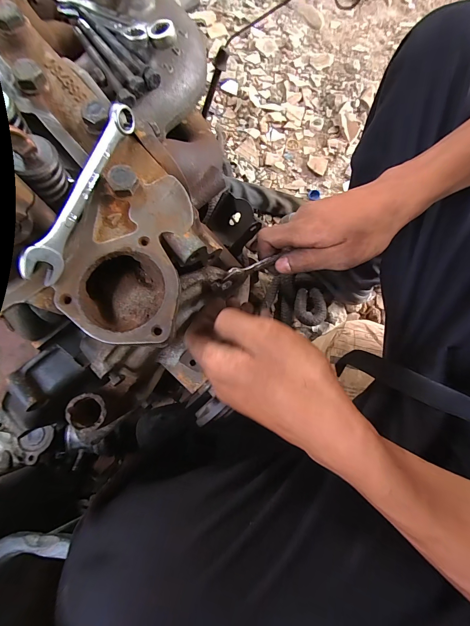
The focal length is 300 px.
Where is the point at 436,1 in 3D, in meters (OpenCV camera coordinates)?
(0.724, -1.122, 1.079)

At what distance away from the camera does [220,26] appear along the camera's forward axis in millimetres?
998

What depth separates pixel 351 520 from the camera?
20.1 centimetres

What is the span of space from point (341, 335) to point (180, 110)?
0.404 metres

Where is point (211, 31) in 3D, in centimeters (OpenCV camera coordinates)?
(-7.8, -93.8, 99.8)

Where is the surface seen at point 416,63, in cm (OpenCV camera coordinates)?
(18.5, -25.6, 30.7)

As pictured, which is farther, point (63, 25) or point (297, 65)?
point (297, 65)

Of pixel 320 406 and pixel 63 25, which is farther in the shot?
pixel 63 25

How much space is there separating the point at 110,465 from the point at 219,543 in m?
0.551

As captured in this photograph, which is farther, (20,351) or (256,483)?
(20,351)

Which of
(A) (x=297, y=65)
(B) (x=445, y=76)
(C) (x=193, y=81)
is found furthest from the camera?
(A) (x=297, y=65)

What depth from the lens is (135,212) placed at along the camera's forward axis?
0.206 m

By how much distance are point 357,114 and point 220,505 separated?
1.081m

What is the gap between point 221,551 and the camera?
6.51 inches

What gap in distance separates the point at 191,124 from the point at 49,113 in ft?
0.516

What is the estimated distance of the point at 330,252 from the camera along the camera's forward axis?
260 mm

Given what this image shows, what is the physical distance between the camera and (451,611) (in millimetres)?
221

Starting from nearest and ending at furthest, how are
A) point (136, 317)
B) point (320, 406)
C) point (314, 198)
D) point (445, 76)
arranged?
point (320, 406) → point (136, 317) → point (445, 76) → point (314, 198)

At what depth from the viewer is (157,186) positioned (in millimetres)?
211

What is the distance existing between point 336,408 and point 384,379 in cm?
17.2

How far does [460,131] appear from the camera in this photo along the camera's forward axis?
0.845 ft

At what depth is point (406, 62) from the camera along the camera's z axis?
313mm

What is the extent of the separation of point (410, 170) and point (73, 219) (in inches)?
10.77
